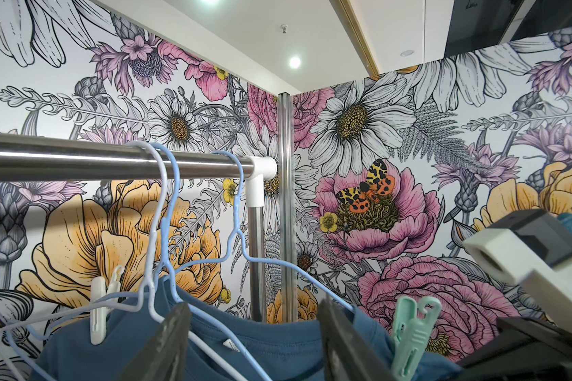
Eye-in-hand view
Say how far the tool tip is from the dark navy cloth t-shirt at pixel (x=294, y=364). 136 millimetres
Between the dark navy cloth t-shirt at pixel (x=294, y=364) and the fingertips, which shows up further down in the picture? The dark navy cloth t-shirt at pixel (x=294, y=364)
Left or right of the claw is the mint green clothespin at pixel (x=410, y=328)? Right
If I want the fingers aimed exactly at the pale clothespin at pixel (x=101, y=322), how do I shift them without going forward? Left by 168 millimetres, then down by 149 millimetres
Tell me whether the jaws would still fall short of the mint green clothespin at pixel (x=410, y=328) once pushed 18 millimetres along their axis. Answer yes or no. Yes
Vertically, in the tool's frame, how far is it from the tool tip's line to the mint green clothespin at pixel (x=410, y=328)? Down by 77 millimetres
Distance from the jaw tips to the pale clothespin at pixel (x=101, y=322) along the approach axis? 96 millimetres
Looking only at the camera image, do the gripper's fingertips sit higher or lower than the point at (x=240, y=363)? Higher
